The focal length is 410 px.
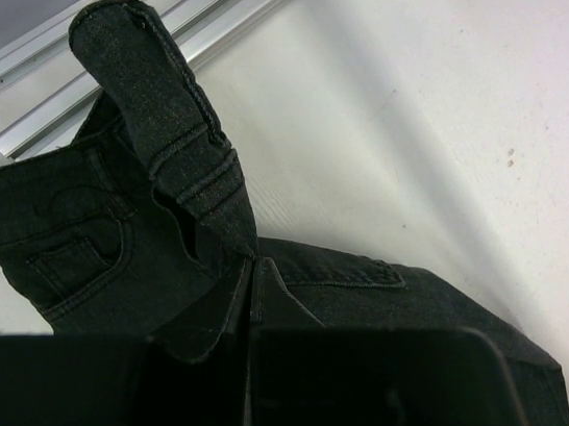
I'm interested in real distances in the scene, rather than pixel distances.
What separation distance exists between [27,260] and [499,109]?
1.446 feet

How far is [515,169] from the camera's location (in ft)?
1.372

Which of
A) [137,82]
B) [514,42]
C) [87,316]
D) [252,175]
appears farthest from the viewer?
[514,42]

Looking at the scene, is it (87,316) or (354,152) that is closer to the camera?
(87,316)

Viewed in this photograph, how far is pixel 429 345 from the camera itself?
3.4 centimetres

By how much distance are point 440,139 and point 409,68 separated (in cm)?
7.3

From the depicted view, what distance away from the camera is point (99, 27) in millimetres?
149

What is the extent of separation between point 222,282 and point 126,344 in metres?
0.081

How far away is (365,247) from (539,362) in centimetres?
21.3

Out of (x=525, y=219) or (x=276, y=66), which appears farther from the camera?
(x=525, y=219)

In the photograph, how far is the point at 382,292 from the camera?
35.0 cm

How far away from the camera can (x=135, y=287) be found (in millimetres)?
300

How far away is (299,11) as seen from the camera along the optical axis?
1.162 feet

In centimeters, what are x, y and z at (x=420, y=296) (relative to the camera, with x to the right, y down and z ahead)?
(12.0, 7.4, 36.4)

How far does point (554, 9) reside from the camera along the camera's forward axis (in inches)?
16.88

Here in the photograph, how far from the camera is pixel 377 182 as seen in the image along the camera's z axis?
0.376 m

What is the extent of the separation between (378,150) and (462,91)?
0.353 feet

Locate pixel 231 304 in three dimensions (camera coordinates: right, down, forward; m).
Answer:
(-0.013, 0.022, 0.096)

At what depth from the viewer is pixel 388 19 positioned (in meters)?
0.377

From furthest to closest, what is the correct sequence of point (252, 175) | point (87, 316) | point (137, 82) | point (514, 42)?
point (514, 42) → point (252, 175) → point (87, 316) → point (137, 82)

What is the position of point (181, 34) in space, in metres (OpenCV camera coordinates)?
(-0.075, -0.130, 0.296)

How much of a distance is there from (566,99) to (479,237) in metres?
0.178

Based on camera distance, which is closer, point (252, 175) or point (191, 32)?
point (191, 32)
